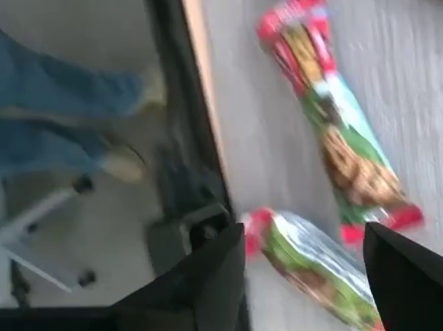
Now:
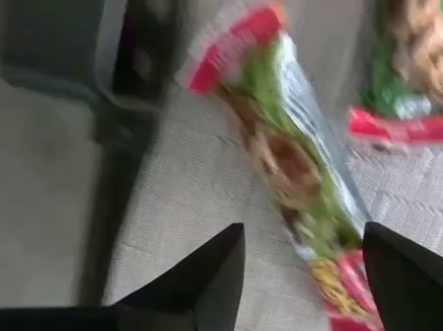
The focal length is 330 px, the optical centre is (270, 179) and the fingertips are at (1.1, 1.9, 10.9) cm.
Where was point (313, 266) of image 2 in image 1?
out of view
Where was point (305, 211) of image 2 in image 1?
[335, 306]
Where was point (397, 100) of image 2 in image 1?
[362, 215]
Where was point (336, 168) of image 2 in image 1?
[346, 271]
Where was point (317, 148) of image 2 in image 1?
[327, 269]
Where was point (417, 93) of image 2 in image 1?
[372, 207]
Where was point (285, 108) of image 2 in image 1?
[298, 250]
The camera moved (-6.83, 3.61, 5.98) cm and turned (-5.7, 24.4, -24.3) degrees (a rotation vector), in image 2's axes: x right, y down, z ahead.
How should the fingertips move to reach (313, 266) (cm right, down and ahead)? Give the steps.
Same point in image 1: out of view, so can't triangulate
Estimated depth ≈ 11.5 cm
Right of the camera = (x - centre x) × depth / focal length = (313 - 270) × 11.5 / 330 = 1.5 cm
Down from the camera = (y - centre y) × depth / focal length = (266 - 179) × 11.5 / 330 = 3.0 cm
From the fingertips = (right, down, depth) - fingertips = (1.5, 3.0, 11.5) - (1.1, 1.9, 10.9) = (0.4, 1.1, 0.6) cm
Between the fingers? maybe
